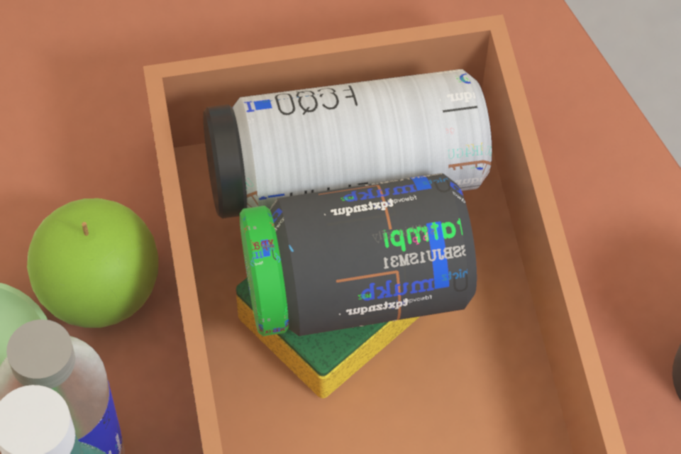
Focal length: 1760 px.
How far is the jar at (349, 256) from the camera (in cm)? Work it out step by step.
True size ≈ 11.3 cm
Opposite edges: (247, 273), (473, 237)
Apparent size = √((473 - 247)² + (273 - 237)²) = 229 px
Distance from the camera = focal length × true size / apparent size = 1760 × 11.3 / 229 = 86.8 cm
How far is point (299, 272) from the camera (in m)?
0.859
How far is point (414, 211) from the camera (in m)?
0.869
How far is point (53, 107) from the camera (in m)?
1.027
